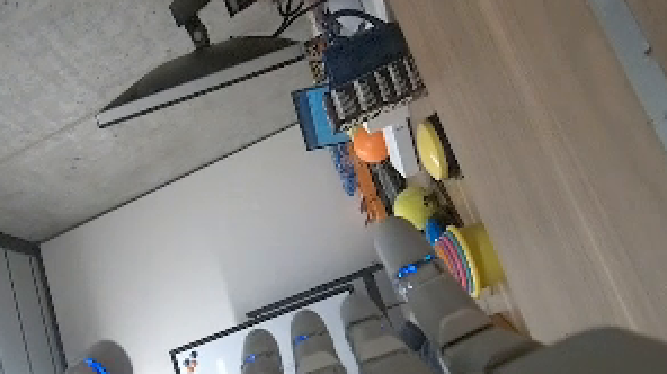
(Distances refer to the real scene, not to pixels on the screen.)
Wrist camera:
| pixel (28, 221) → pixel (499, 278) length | 2176 mm. |
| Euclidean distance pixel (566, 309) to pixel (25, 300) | 2309 mm. |
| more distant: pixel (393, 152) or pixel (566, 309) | Pixel (393, 152). |
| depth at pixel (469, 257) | 613 mm. |
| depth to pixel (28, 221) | 2102 mm. |
